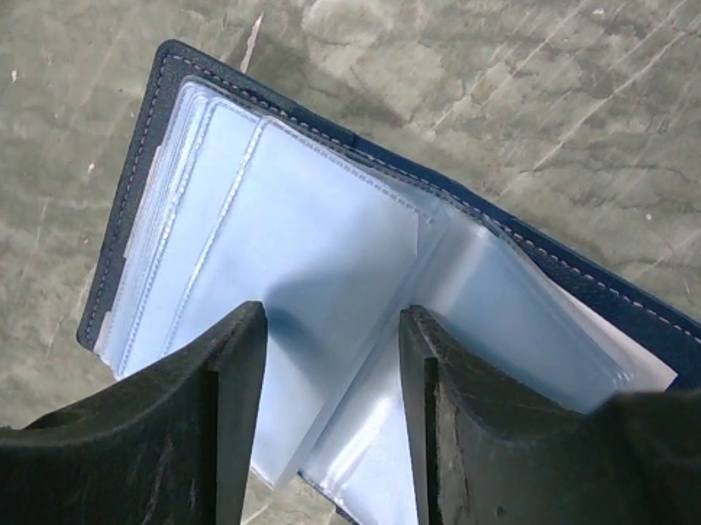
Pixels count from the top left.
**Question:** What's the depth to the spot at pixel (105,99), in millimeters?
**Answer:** About 185 millimeters from the camera.

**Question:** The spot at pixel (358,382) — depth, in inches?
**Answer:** It's roughly 5.8 inches from the lens.

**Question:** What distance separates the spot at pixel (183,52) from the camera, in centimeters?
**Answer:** The spot at pixel (183,52) sits about 16.1 centimeters away.

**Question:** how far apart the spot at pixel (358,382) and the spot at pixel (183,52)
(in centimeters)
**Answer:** Somewhere around 10.5 centimeters.

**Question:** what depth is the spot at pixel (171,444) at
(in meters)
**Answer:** Maybe 0.084 meters.

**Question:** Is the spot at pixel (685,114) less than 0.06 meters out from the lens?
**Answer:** no

